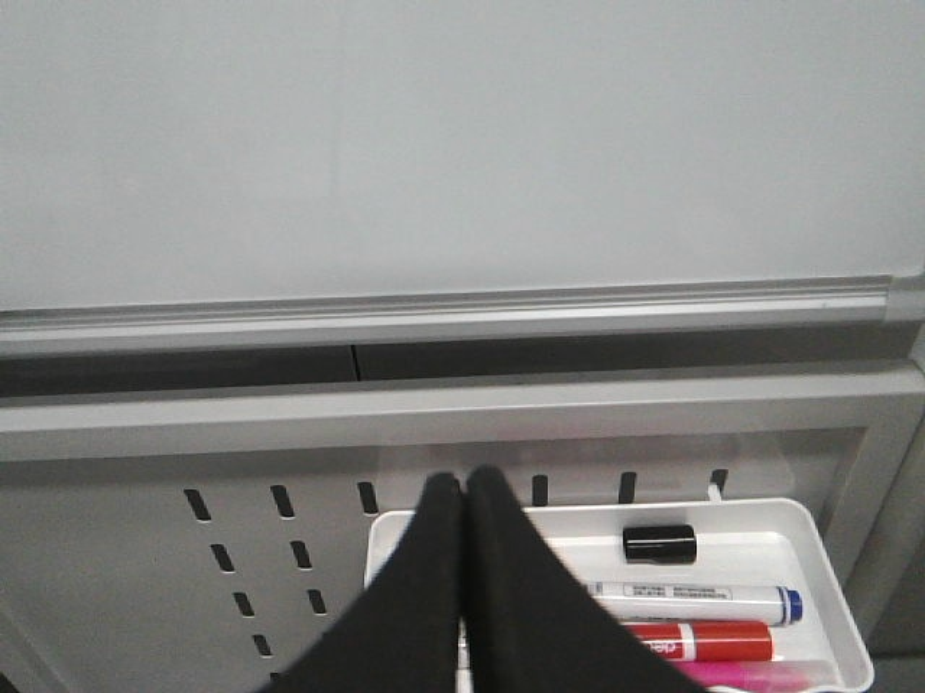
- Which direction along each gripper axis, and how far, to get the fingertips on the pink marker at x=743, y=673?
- It's 10.8 cm right, 15.0 cm down and 11.2 cm forward in the gripper's frame.
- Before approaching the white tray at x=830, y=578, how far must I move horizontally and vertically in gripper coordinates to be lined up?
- The alignment correction needed for the white tray at x=830, y=578 in the gripper's own frame is 14.9 cm right and 12.6 cm down.
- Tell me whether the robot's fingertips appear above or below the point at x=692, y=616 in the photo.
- In the photo, the robot's fingertips are above the point at x=692, y=616.
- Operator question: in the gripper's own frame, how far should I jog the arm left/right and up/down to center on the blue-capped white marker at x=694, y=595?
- You'd move 9.6 cm right and 13.7 cm down.
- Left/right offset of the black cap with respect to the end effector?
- Best guess: 8.9 cm right.
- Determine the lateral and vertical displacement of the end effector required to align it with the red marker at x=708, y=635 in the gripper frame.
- To center the red marker at x=708, y=635 on the tool axis, the gripper moves 9.7 cm right and 14.3 cm down.
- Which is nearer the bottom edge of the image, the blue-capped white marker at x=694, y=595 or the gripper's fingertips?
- The blue-capped white marker at x=694, y=595 is closer to the bottom edge than the gripper's fingertips.
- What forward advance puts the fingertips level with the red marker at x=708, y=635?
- Around 12.4 cm to go.
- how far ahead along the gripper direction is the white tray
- 13.6 cm or so.
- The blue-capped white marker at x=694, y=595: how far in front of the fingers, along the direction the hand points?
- 14.0 cm forward.
